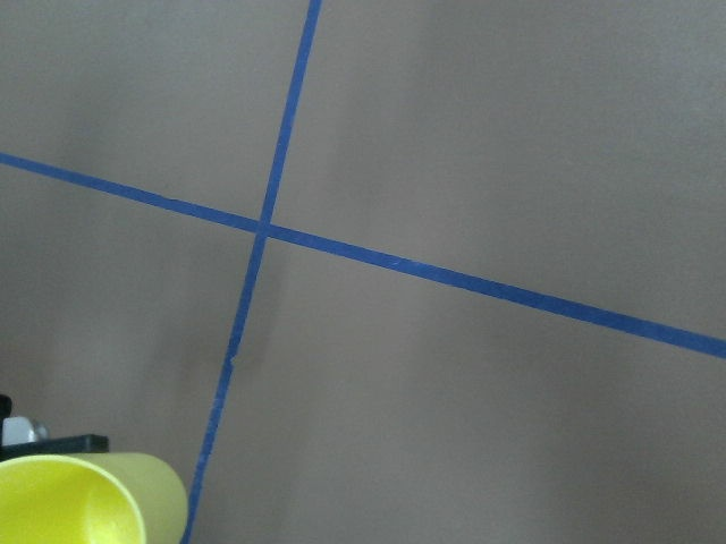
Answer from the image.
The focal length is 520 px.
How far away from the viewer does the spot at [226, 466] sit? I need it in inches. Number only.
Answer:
15.7
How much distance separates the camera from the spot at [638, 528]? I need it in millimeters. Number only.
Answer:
303
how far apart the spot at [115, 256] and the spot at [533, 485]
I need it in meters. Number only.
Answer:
0.370
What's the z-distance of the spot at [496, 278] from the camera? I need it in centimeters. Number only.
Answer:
33.9
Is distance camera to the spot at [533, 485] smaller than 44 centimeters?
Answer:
yes
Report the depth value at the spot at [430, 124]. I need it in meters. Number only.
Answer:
0.361
